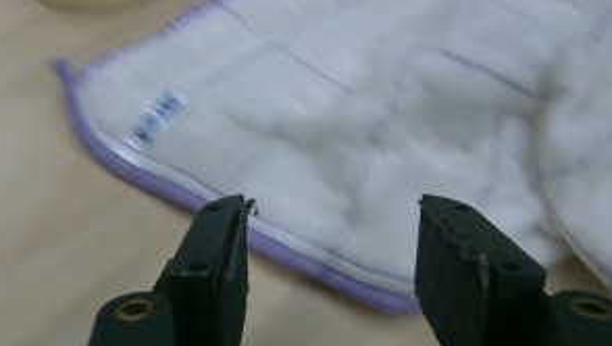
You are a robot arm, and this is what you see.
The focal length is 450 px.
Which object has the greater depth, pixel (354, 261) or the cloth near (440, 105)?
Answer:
the cloth near (440, 105)
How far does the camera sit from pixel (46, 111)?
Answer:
6.9in
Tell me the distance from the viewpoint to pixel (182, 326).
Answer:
2.7in
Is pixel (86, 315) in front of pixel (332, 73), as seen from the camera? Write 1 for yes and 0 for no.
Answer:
1
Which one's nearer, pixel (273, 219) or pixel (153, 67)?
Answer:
pixel (273, 219)
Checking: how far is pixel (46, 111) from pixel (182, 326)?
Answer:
5.6in
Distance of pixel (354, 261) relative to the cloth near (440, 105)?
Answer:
3.2in
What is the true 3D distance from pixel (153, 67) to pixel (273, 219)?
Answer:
3.6in
